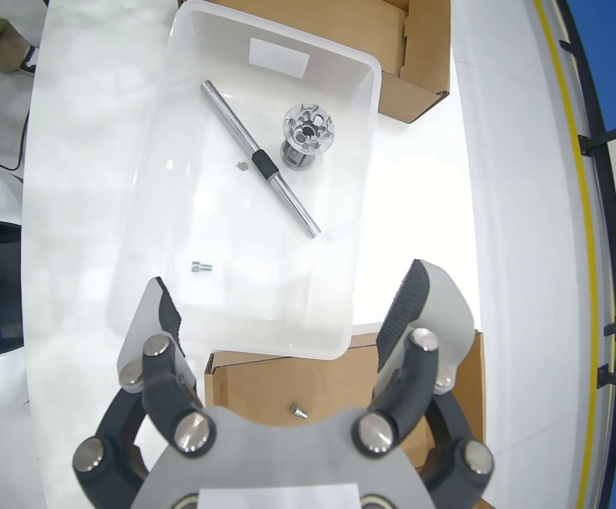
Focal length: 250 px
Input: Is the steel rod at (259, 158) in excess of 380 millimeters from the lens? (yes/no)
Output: No.
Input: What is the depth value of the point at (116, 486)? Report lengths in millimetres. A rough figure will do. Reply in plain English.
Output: From where the picture was taken, the point at (116, 486) is about 55 millimeters away.
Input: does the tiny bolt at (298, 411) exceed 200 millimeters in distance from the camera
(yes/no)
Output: Yes.
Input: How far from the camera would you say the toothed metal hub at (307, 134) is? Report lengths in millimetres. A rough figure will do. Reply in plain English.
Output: The toothed metal hub at (307, 134) is at a depth of 262 millimeters.
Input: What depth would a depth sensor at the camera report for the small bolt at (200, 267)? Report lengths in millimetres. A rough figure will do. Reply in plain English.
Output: The small bolt at (200, 267) is at a depth of 273 millimeters.
